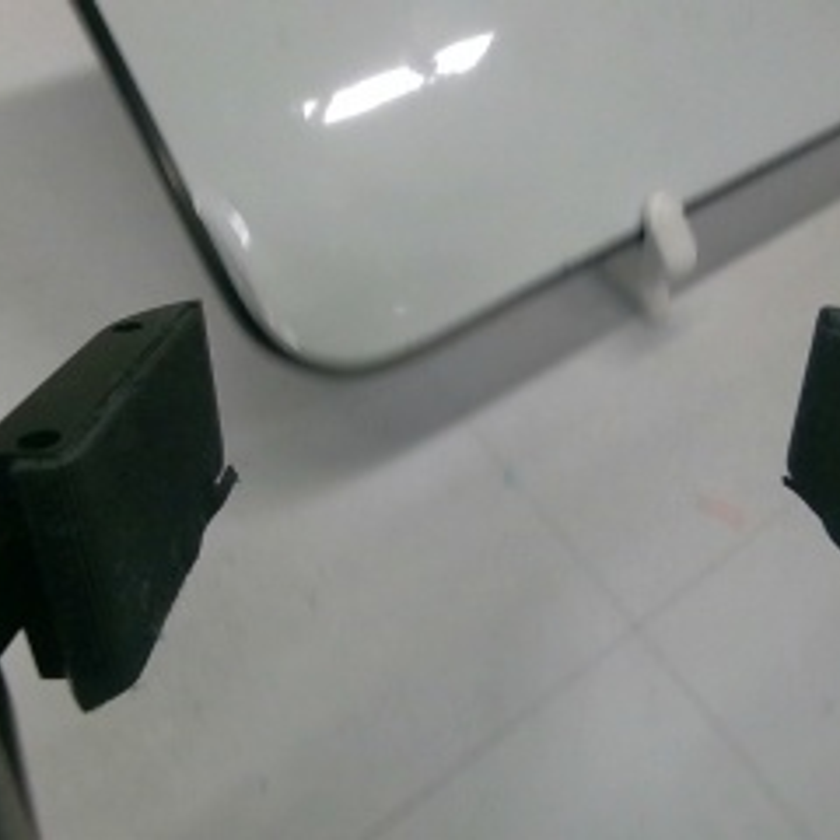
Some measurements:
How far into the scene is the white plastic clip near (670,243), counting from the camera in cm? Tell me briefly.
The white plastic clip near (670,243) is at a depth of 21.0 cm.
